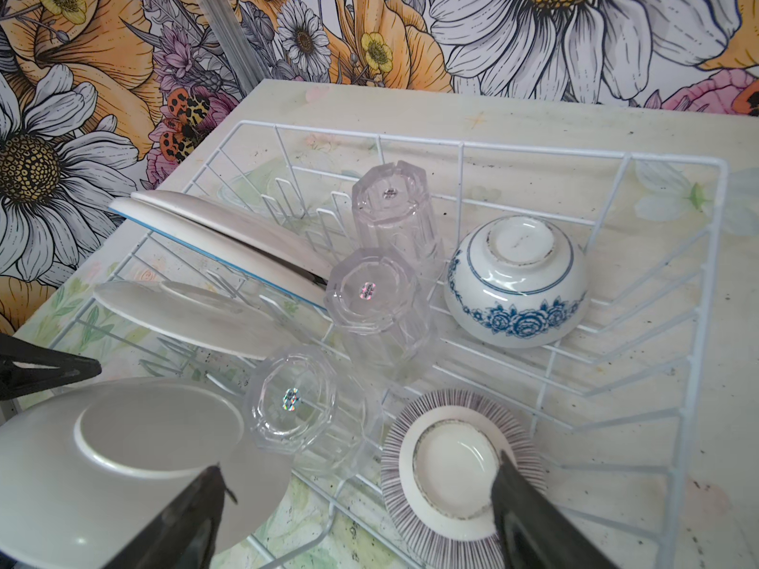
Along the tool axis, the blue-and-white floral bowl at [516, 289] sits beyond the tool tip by 15.0 centimeters.
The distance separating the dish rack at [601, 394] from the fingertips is 24.9 centimeters.
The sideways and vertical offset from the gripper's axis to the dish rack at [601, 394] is 19.5 centimeters right and 8.6 centimeters down.
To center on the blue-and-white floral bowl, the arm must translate right.
